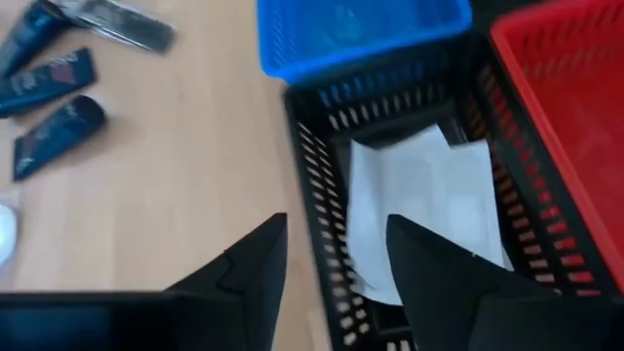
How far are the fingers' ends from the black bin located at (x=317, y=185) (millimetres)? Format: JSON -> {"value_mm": 66}
